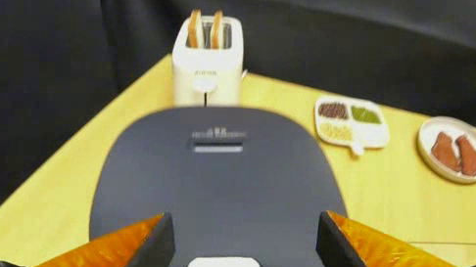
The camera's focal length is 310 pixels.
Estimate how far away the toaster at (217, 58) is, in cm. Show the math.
Physical span ≈ 11.4 cm
Edge pixels: (172, 58), (243, 58)
Apparent span = 243 - 172 = 71 px
Distance from the camera = focal length * physical span / apparent span = 310 * 11.4 / 71 = 49.8 cm
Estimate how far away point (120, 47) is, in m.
0.848
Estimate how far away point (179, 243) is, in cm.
18.0
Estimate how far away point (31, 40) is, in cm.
63.1
